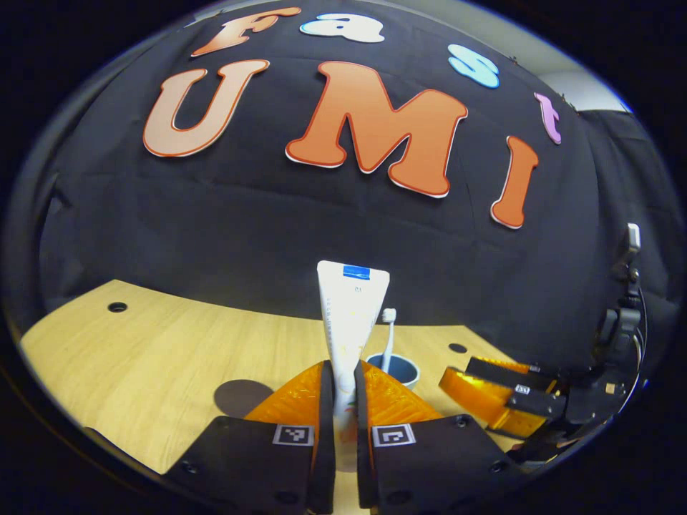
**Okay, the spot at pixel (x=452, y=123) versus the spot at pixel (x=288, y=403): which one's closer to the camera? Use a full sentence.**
When the spot at pixel (x=452, y=123) and the spot at pixel (x=288, y=403) are compared by distance to the camera, the closer is the spot at pixel (x=288, y=403).

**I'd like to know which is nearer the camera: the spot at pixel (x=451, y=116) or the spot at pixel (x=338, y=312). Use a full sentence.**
Of the spot at pixel (x=451, y=116) and the spot at pixel (x=338, y=312), the camera is closer to the spot at pixel (x=338, y=312).

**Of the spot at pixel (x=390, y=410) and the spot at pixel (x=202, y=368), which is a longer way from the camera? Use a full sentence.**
Comparing the spot at pixel (x=202, y=368) and the spot at pixel (x=390, y=410), the more distant object is the spot at pixel (x=202, y=368).

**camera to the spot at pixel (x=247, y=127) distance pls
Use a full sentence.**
Seen from the camera, the spot at pixel (x=247, y=127) lies at a depth of 0.382 m.

